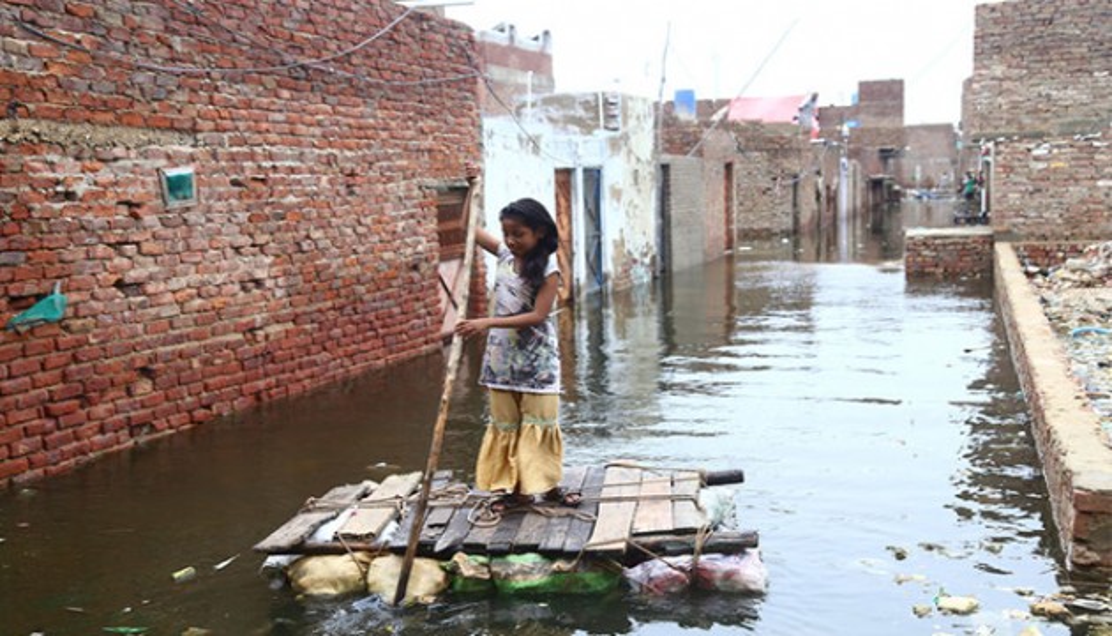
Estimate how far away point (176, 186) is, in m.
7.832
